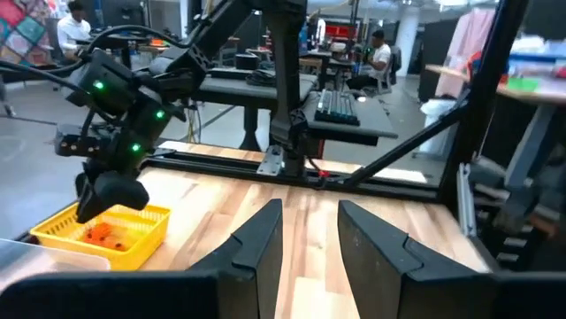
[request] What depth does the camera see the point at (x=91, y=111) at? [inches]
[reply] 14.2
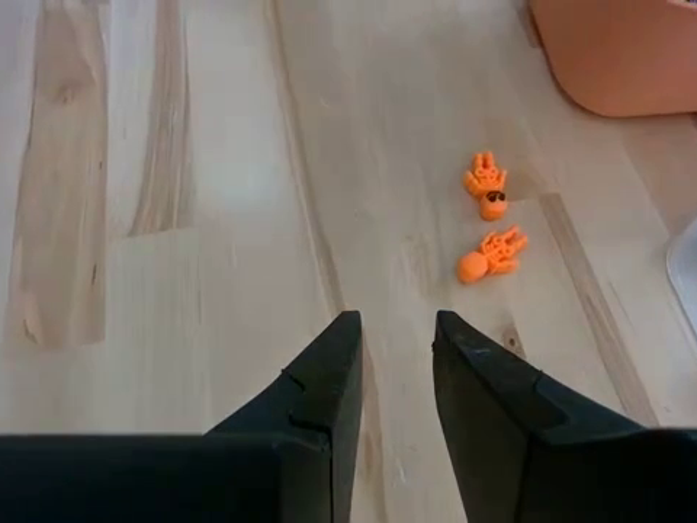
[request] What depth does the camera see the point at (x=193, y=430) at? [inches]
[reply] 7.5
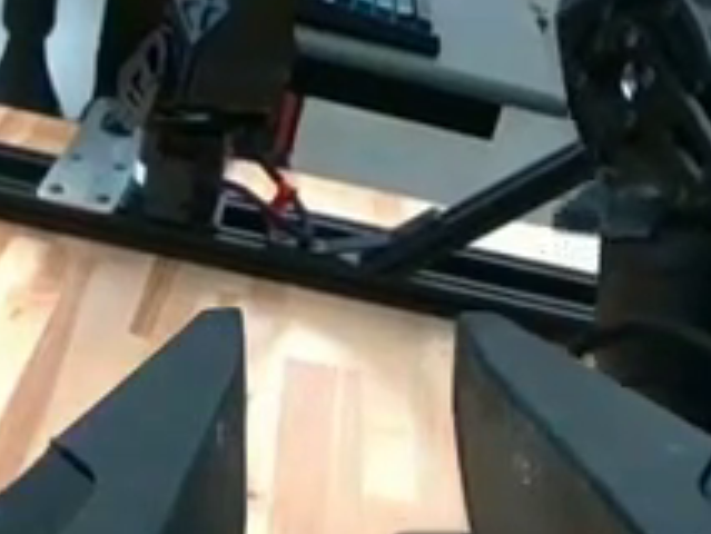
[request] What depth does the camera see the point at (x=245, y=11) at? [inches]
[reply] 23.3
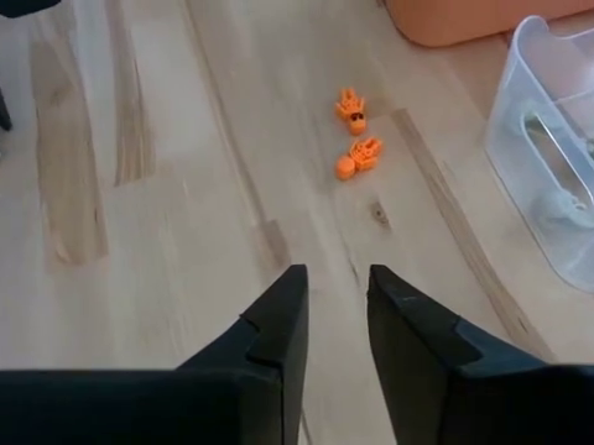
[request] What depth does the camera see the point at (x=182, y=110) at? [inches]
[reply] 11.8
